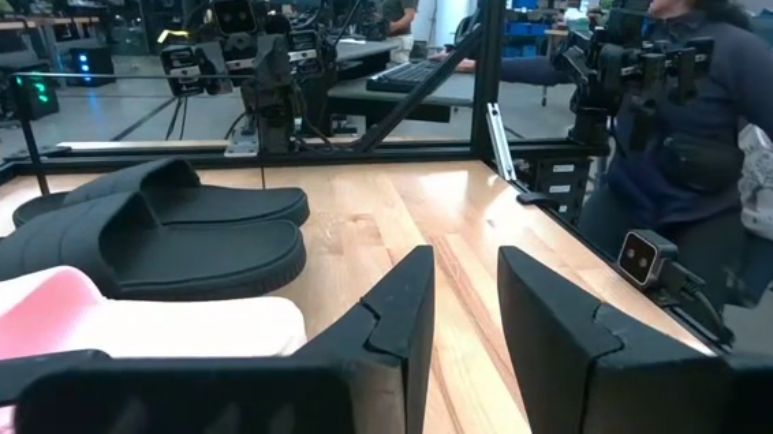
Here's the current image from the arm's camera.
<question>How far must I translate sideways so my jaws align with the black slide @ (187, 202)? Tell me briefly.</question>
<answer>23.3 cm left, roughly.</answer>
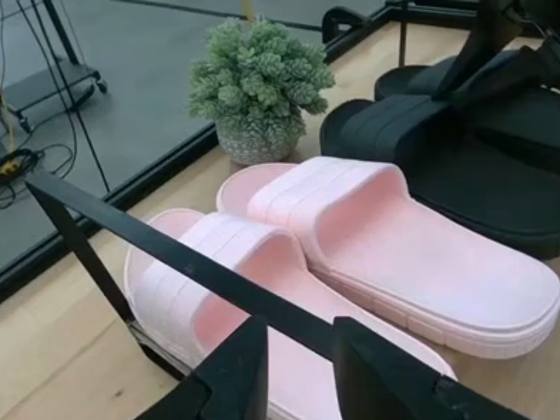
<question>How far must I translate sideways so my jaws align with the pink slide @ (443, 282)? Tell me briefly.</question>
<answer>9.9 cm right, roughly.</answer>
